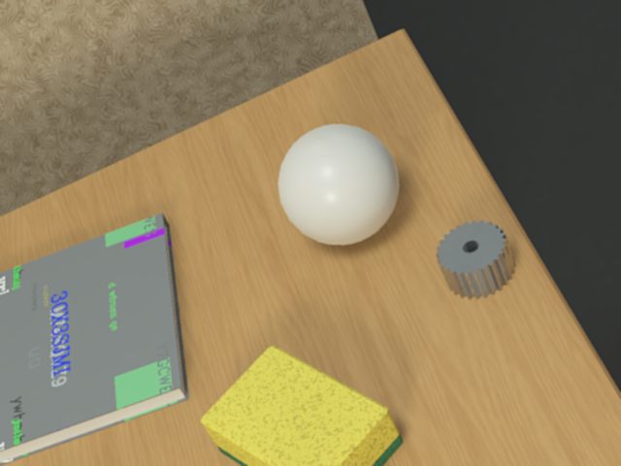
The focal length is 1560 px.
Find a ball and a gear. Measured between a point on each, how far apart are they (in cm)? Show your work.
Ball: pixel (339, 184), depth ≈ 83.0 cm
Gear: pixel (475, 259), depth ≈ 80.7 cm
Gap in the image plane ≈ 8.1 cm
Depth gap = 83.0 - 80.7 = 2.3 cm
Straight-line distance = sqrt(gap in the image plane^2 + depth gap^2) = sqrt(8.1^2 + 2.3^2) = 8.4 cm
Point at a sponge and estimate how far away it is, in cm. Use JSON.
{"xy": [299, 418], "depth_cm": 76.2}
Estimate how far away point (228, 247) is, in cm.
91.0
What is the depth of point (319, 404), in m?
0.764
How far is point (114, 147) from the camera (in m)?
1.431
